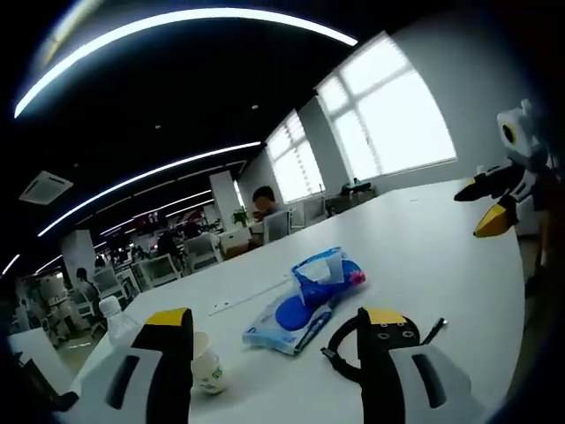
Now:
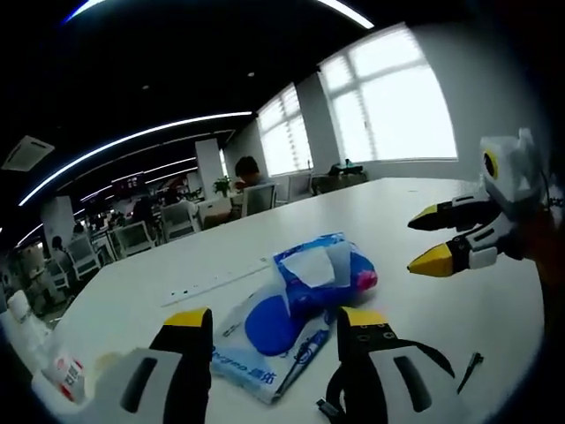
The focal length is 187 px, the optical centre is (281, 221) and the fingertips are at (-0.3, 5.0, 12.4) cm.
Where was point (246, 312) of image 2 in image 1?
[275, 307]
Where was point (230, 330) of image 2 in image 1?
[265, 318]
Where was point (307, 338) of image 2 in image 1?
[316, 317]
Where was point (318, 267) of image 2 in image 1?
[320, 271]
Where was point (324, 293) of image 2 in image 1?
[328, 288]
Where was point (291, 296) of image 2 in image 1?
[305, 291]
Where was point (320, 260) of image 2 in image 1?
[322, 266]
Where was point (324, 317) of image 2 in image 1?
[328, 304]
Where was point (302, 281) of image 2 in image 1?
[311, 280]
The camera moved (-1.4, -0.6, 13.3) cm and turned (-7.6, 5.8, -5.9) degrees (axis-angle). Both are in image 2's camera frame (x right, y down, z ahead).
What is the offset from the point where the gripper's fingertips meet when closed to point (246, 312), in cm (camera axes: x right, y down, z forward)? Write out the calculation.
Match in image 1: (275, 307)
Lens distortion: small
Without the rotation = (275, 307) rotated by (7.6, -5.8, 5.9) degrees = (249, 277)
Parallax in y = 277 - 312 = -35 px
Pixels from centre = 277 - 221 = 56 px
Depth = (focal length * move down - pixels from centre * move ahead) / parallax = (187 * (-0.6) - 56 * 13.3) / (-35) = (-112.2 - 744.8) / (-35) = -857 / (-35) = 24.5 cm
Right of the camera ≈ -5.1 cm
Down from the camera ≈ 13.1 cm
From the fingertips = (right, down, depth) - fingertips = (-5.1, 13.1, 24.5) - (-0.3, 5.0, 12.4) = (-4.8, 8.1, 12.1) cm
Is that point where the fingertips would close? no
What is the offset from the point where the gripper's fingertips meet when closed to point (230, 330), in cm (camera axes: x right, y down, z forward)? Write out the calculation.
Match in image 1: (265, 318)
Lens distortion: too large to triangulate
Depth ≈ 20.7 cm
Right of the camera ≈ -6.6 cm
Down from the camera ≈ 14.2 cm
From the fingertips = (right, down, depth) - fingertips = (-6.6, 14.2, 20.7) - (-0.3, 5.0, 12.4) = (-6.3, 9.2, 8.3) cm
Is that point where the fingertips would close? no
